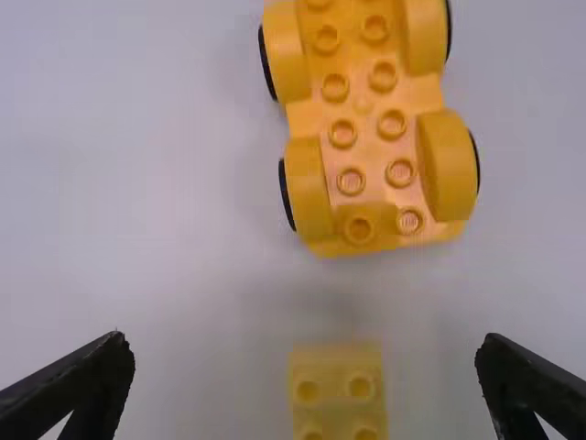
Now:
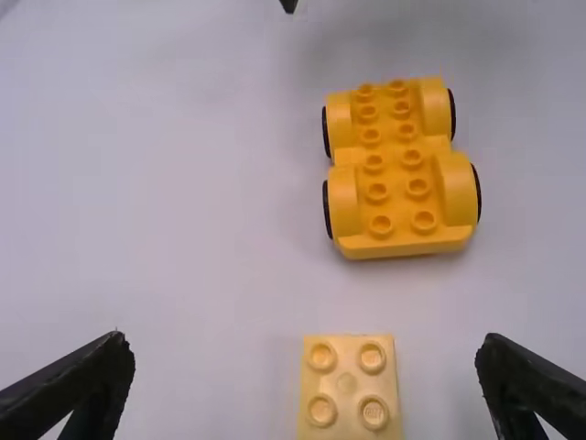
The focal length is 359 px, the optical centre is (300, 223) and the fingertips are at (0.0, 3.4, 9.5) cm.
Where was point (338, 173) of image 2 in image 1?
[297, 152]
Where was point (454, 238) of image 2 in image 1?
[445, 234]
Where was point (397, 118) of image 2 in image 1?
[370, 48]
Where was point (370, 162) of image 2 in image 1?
[337, 130]
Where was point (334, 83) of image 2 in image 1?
out of view
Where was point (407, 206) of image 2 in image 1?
[389, 197]
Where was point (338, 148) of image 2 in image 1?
[290, 102]
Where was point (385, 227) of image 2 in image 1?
[364, 234]
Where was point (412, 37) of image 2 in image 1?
out of view
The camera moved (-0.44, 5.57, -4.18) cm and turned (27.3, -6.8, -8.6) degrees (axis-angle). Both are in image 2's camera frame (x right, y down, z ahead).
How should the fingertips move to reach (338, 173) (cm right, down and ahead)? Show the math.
Same point in image 1: (297, 152)
Lens distortion: small
Without the rotation = (297, 152) rotated by (-27.3, 6.8, 8.6) degrees = (339, 330)
Disparity in y = 330 − 173 = 157 px
Pixels from centre = 330 − 223 = 107 px
Depth = (focal length × move down − pixels from centre × move ahead) / disparity = (359 × 5.57 − 107 × (-4.18)) / 157 = (1999.63 − (-447.26)) / 157 = 2446.89 / 157 = 15.6 cm
Right of the camera = (x − centre x) × depth / focal length = (338 − 300) × 15.6 / 359 = 1.7 cm
Down from the camera = (y − centre y) × depth / focal length = (173 − 223) × 15.6 / 359 = -2.2 cm
From the fingertips = (right, down, depth) − fingertips = (1.7, -2.2, 15.6) − (0.0, 3.4, 9.5) = (1.7, -5.6, 6.1) cm
Would closing now pinch that exact spot? no
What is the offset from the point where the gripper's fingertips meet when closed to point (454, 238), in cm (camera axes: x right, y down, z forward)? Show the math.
Same point in image 1: (445, 234)
Lens distortion: small
Without the rotation = (445, 234) rotated by (-27.3, 6.8, 8.6) degrees = (509, 462)
Disparity in y = 462 − 238 = 224 px
Pixels from centre = 462 − 223 = 239 px
Depth = (focal length × move down − pixels from centre × move ahead) / disparity = (359 × 5.57 − 239 × (-4.18)) / 224 = (1999.63 − (-999.02)) / 224 = 2998.65 / 224 = 13.4 cm
Right of the camera = (x − centre x) × depth / focal length = (454 − 300) × 13.4 / 359 = 5.7 cm
Down from the camera = (y − centre y) × depth / focal length = (238 − 223) × 13.4 / 359 = 0.6 cm
From the fingertips = (right, down, depth) − fingertips = (5.7, 0.6, 13.4) − (0.0, 3.4, 9.5) = (5.7, -2.8, 3.9) cm
Would closing now pinch that exact spot? no
